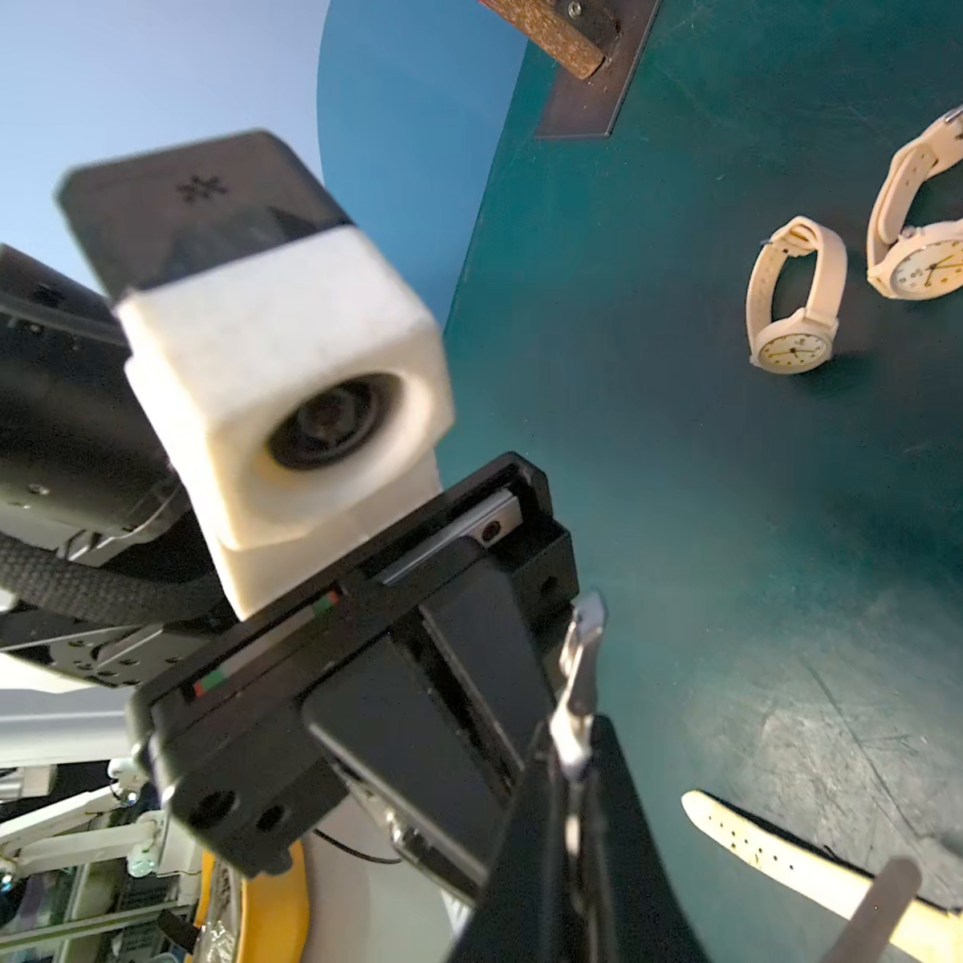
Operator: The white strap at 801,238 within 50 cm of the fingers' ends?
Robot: Yes
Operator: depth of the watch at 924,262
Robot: It's roughly 20.3 cm from the lens.
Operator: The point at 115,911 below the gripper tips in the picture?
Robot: Yes.
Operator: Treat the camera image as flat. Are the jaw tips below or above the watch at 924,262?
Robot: The jaw tips appear below the watch at 924,262 in the camera image.
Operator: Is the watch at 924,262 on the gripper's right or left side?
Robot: Looks like right.
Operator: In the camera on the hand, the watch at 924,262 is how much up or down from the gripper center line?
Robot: 5.7 cm up in the wrist view.
